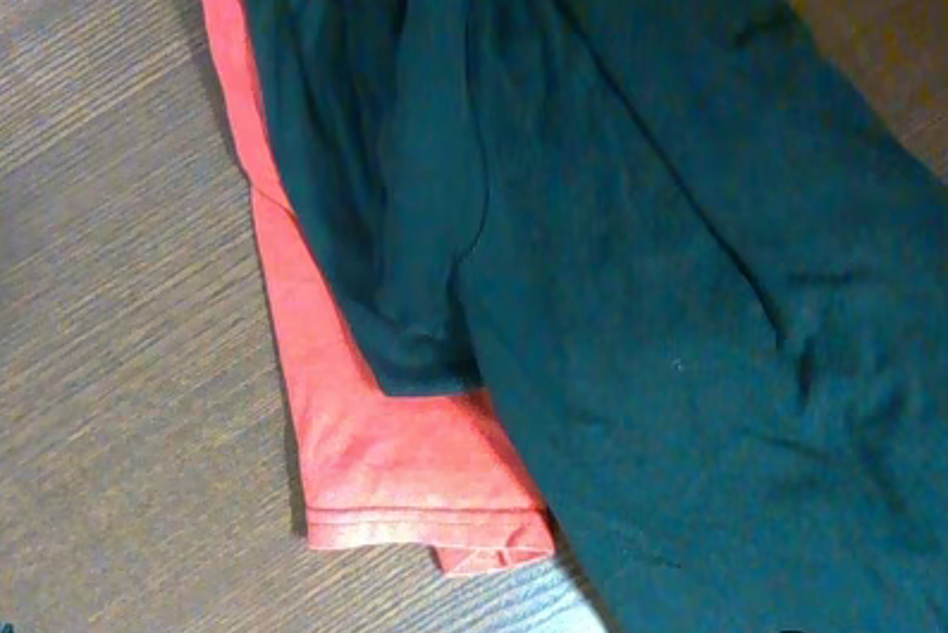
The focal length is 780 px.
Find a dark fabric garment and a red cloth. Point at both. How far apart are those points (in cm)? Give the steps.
Dark fabric garment: at (624, 218), depth ≈ 28.9 cm
Red cloth: at (411, 474), depth ≈ 29.9 cm
Difference across the image ≈ 12.5 cm
Depth difference = 29.9 − 28.9 = 1.0 cm
Total distance = √(difference across the image² + depth difference²) = √(12.5² + 1.0²) = 12.5 cm
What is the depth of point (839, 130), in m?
0.296
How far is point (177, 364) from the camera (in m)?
0.310
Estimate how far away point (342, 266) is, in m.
0.303
